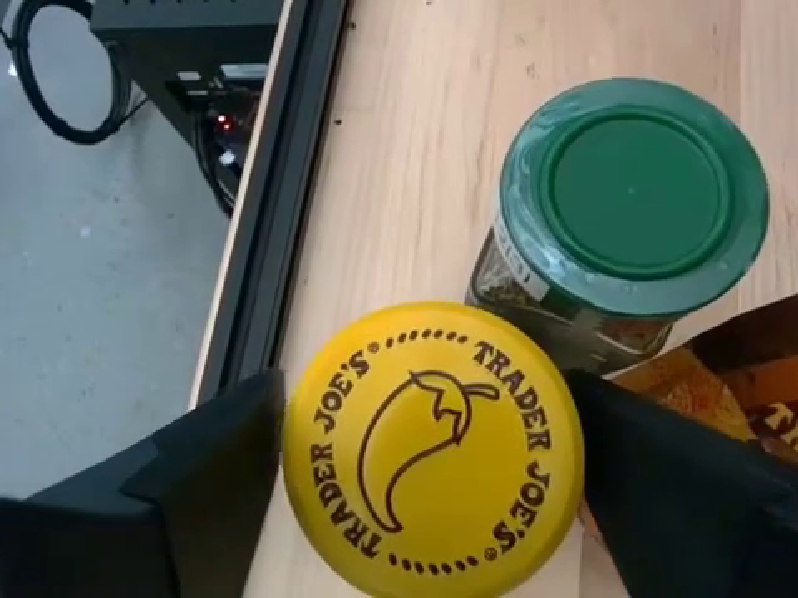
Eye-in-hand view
**Express the yellow lid's location in a fingertip-centered frame whose axes match the camera (x forward, y left, z up). Units: m.**
(-0.028, 0.002, -0.001)

**from the fingertips to the green-lidded jar, what's the x, y, z offset in m? axes are x forward, y left, z up.**
(-0.021, -0.031, 0.030)

